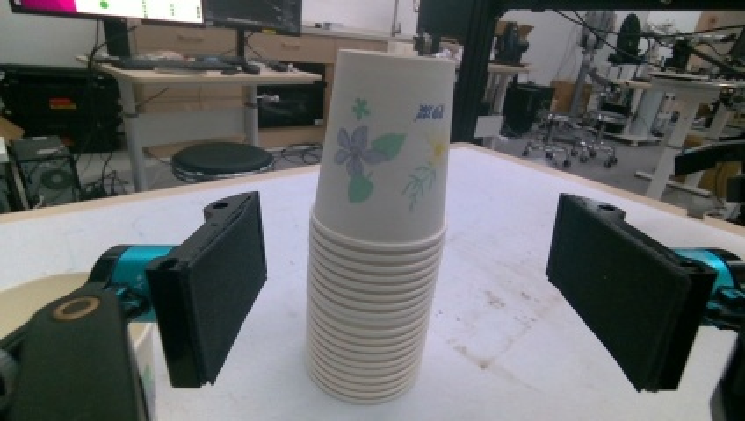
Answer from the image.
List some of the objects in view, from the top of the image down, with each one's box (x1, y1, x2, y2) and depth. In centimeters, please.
white paper cup: [315, 49, 455, 244], 16.3 cm
white paper cup stack: [307, 51, 455, 403], 17.0 cm
white desk: [474, 63, 532, 140], 272.5 cm
white desk: [97, 65, 322, 191], 164.9 cm
white desk: [636, 75, 745, 200], 134.4 cm
black round stool: [170, 142, 274, 182], 117.9 cm
white desk: [0, 147, 745, 421], 26.8 cm

